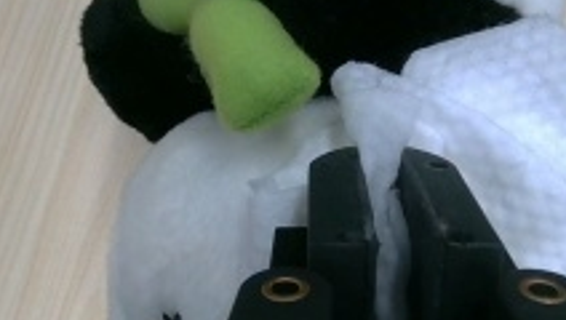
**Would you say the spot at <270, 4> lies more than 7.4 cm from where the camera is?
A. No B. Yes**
B.

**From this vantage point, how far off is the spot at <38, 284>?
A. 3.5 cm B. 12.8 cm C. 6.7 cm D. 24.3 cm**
D.

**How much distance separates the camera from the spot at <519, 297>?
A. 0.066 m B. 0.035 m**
A.

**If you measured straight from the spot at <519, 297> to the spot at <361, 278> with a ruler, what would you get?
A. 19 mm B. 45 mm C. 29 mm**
A.

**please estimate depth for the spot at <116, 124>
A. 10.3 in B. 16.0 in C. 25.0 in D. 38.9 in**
A.

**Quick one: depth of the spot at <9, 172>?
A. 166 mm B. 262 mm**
B.

